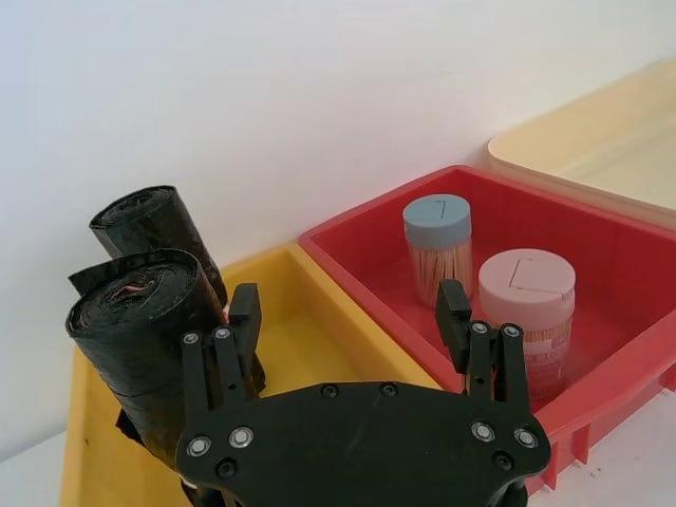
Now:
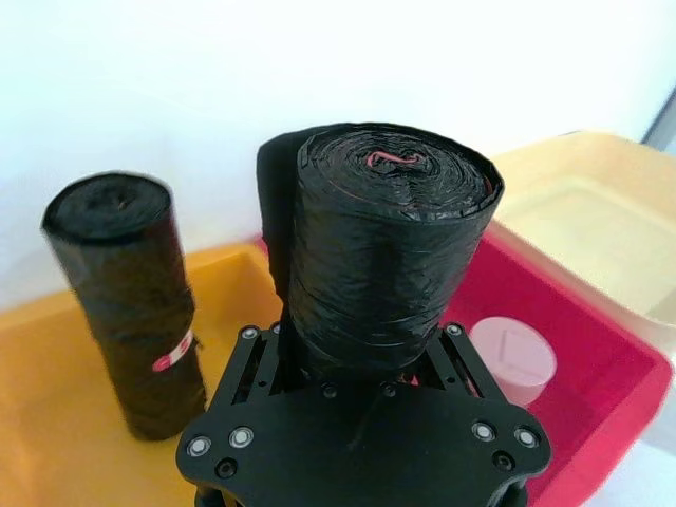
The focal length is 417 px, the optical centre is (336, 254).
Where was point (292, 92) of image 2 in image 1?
[283, 107]
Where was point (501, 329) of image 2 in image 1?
[517, 258]
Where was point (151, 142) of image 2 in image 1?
[181, 170]
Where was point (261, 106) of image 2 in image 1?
[260, 124]
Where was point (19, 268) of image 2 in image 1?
hidden
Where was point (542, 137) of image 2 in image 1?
[596, 82]
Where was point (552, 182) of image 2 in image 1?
[637, 126]
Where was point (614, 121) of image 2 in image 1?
out of view
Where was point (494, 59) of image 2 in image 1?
[488, 23]
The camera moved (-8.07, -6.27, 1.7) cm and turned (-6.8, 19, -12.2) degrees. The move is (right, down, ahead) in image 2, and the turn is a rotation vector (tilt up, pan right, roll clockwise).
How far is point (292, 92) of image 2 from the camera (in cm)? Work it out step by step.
Same point in image 1: (283, 107)
Lens distortion: small
Corrected for the turn = (283, 107) rotated by (6.8, -19, 12.2) degrees = (169, 6)
Parallax in x = 169 − 292 = -123 px
Pixels from centre = 169 − 336 = -167 px
Depth = (focal length × move right − pixels from centre × move ahead) / parallax = (417 × (-8.07) − (-167) × 1.7) / (-123) = (-3365.19 − (-283.9)) / (-123) = -3081.29 / (-123) = 25.1 cm
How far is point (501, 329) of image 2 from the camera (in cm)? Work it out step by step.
Same point in image 1: (517, 258)
Lens distortion: small
Corrected for the turn = (517, 258) rotated by (6.8, -19, 12.2) degrees = (370, 231)
Parallax in x = 370 − 501 = -131 px
Pixels from centre = 370 − 336 = 34 px
Depth = (focal length × move right − pixels from centre × move ahead) / parallax = (417 × (-8.07) − 34 × 1.7) / (-131) = (-3365.19 − 57.8) / (-131) = -3422.99 / (-131) = 26.1 cm
